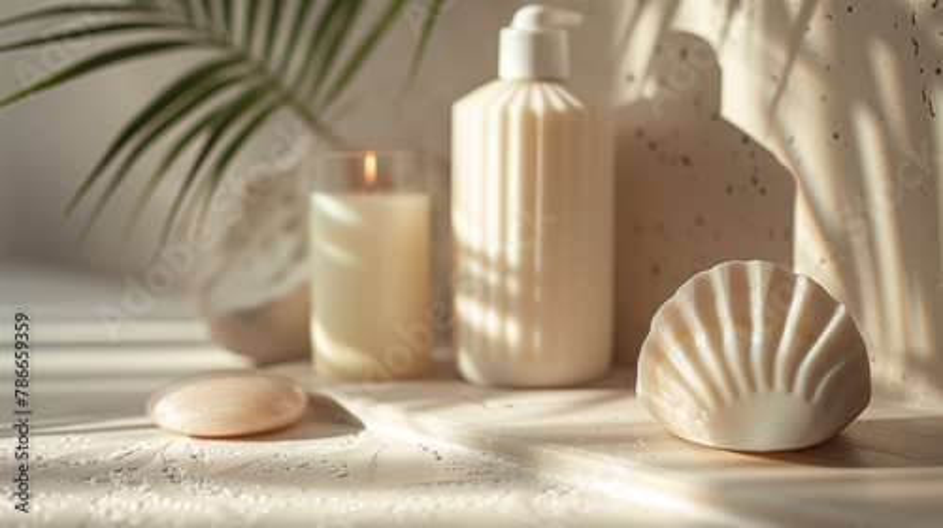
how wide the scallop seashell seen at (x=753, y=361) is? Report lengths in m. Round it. Approx. 0.09 meters.
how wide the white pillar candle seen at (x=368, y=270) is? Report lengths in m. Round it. Approx. 0.05 meters.
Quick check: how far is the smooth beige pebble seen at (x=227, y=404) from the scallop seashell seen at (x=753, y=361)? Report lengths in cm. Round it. Approx. 22 centimeters.
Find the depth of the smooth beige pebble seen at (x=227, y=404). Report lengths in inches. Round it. Approx. 26 inches.
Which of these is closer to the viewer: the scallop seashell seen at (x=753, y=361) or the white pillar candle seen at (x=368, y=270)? The scallop seashell.
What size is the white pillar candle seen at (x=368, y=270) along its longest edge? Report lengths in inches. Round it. Approx. 4 inches.
